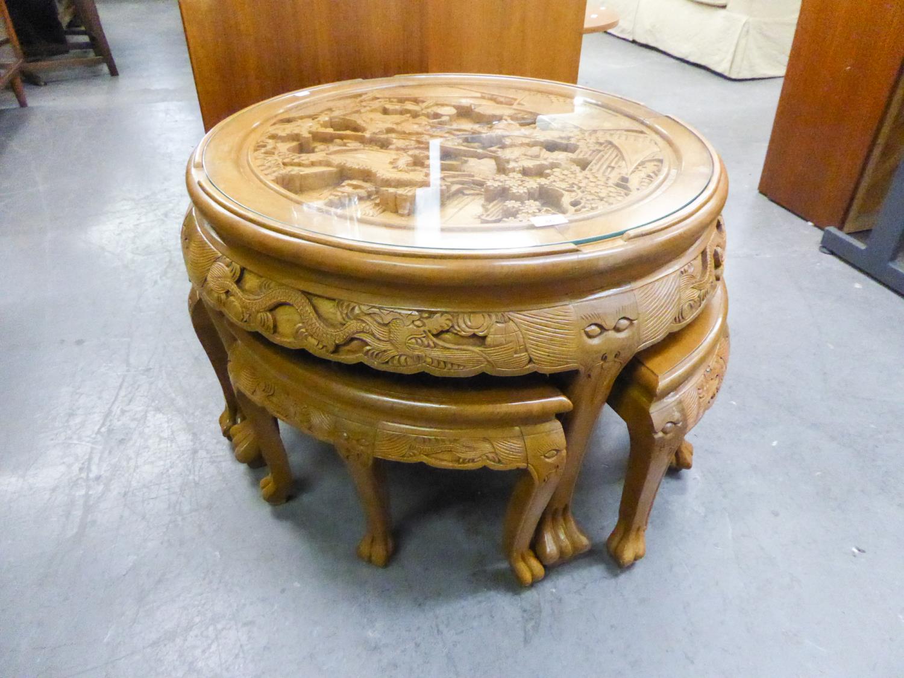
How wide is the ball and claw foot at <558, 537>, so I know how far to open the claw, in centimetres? 8.0
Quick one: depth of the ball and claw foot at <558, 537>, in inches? 45.0
